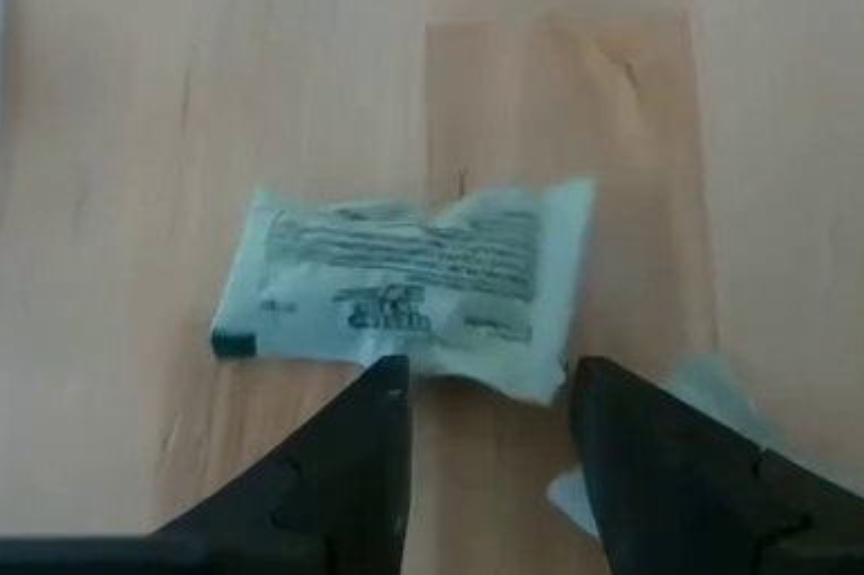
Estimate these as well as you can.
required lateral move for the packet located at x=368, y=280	left
